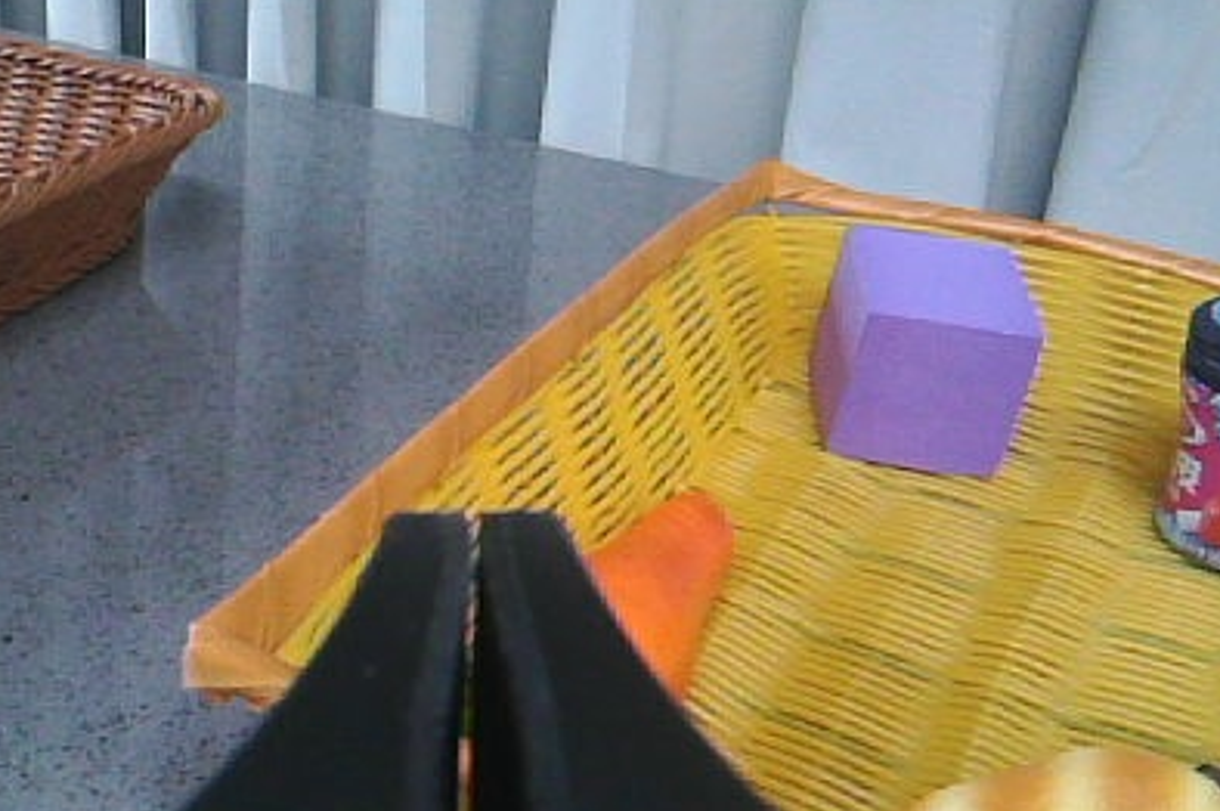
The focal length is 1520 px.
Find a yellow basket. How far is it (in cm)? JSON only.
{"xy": [921, 629], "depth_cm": 44.0}
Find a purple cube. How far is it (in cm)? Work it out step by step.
Position in the image: (927, 345)
Endpoints: (910, 464), (945, 237)
Size in the image = sqrt((945 - 910)^2 + (464 - 237)^2) = 230 px
Real size ≈ 8.1 cm
Depth = focal length * real size / size in the image = 1520 * 8.1 / 230 = 53.5 cm
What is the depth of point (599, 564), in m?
0.389
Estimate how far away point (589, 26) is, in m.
0.809
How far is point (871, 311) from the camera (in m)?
0.494
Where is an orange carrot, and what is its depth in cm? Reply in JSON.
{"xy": [664, 568], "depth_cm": 39.9}
